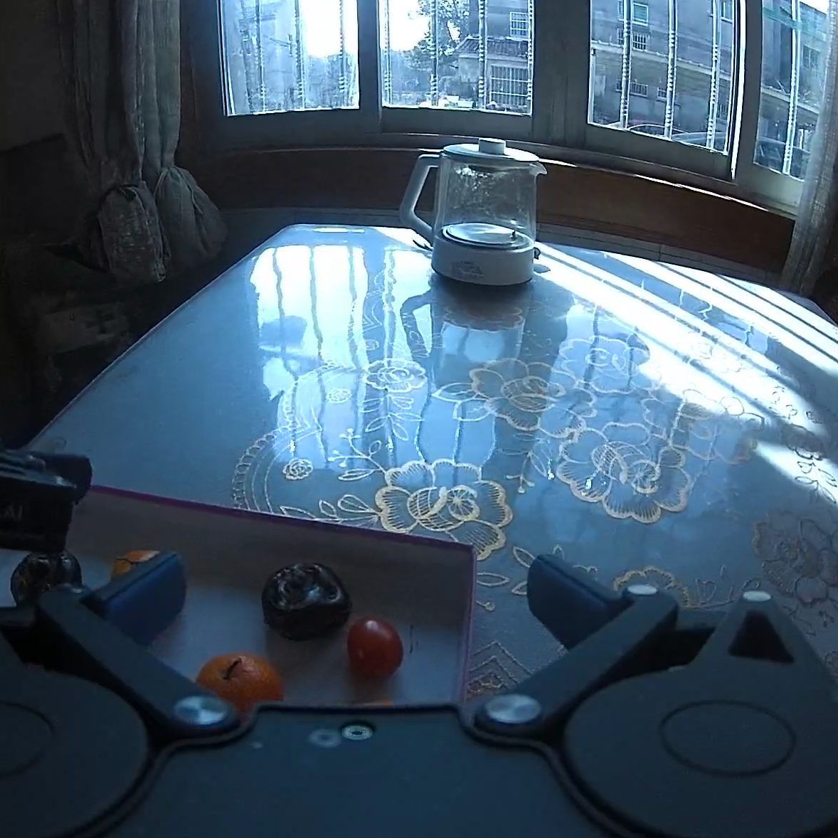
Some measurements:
If the cherry tomato at (372, 642) and the dark fruit at (305, 600) were both measured, the longer would be the dark fruit.
Since the cherry tomato at (372, 642) won't move, the small orange fruit at (246, 680) must go to the right in the image to meet it.
The small orange fruit at (246, 680) reaches the dark fruit at (305, 600) after moving, by the camera's directions, 2 centimeters to the right, 2 centimeters up and 5 centimeters forward.
